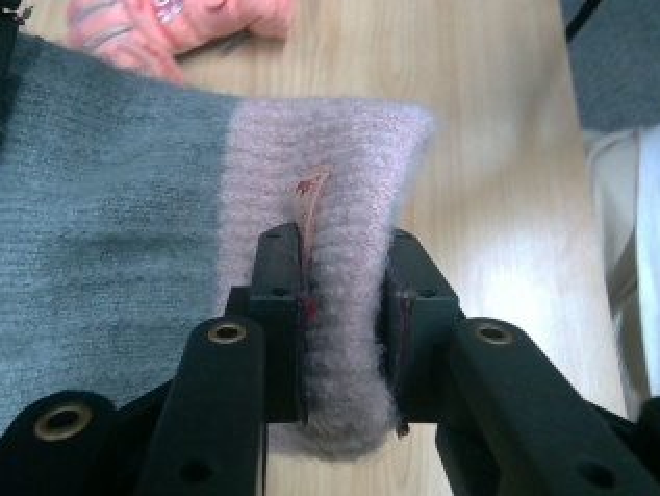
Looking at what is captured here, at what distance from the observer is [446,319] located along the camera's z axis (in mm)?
79

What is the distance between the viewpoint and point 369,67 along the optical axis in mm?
363

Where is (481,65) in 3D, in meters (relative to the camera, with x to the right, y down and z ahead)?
(0.115, -0.139, 0.355)

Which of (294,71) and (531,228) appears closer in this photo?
(531,228)

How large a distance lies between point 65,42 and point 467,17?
35.6 centimetres

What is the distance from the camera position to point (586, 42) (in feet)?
3.52

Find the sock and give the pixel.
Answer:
[90, 257]

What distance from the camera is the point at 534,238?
1.010 ft

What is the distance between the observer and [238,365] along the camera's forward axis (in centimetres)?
6.4

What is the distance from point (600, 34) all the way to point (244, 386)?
1.29 metres

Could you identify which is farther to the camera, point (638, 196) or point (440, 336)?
point (638, 196)

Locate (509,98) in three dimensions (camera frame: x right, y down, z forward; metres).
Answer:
(0.131, -0.110, 0.344)

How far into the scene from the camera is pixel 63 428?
55 mm

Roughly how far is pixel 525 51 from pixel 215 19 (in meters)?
0.24

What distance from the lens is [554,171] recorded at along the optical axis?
32.2 centimetres

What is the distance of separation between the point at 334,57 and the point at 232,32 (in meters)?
0.09

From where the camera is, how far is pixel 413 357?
80 millimetres

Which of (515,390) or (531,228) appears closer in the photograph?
(515,390)
